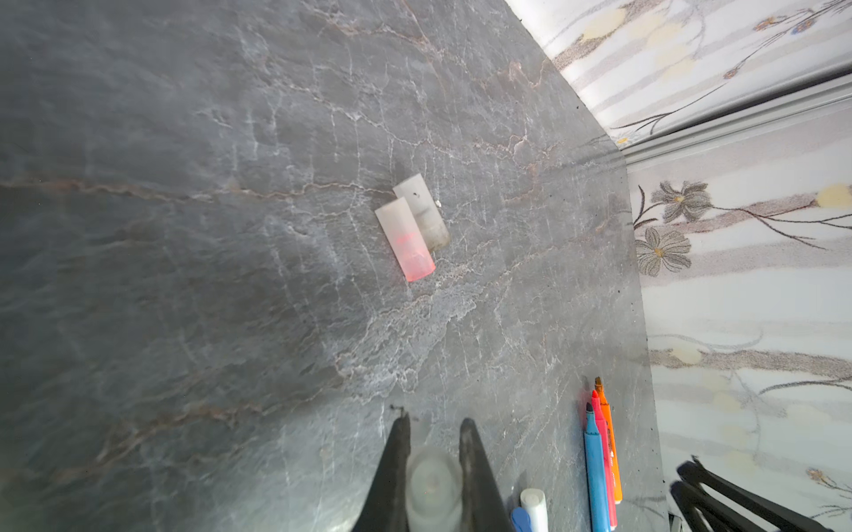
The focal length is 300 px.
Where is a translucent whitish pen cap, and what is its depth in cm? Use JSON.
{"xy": [434, 484], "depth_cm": 6.7}
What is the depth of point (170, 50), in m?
0.089
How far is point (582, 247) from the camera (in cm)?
35.1
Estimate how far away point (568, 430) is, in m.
0.267
